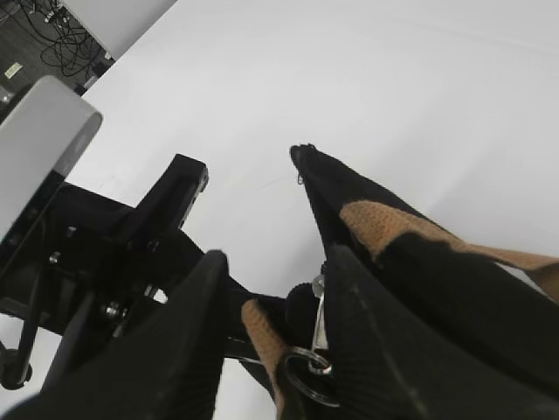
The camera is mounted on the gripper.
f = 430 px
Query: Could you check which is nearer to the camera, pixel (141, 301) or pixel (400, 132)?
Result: Pixel (141, 301)
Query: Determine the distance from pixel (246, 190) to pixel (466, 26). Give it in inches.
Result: 14.0in
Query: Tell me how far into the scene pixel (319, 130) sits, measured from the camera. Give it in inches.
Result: 22.4in
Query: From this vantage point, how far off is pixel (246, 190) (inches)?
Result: 22.2in
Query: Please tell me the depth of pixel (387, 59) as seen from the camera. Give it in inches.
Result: 23.2in
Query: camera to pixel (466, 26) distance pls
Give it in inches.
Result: 22.1in
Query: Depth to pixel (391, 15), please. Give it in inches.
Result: 25.1in
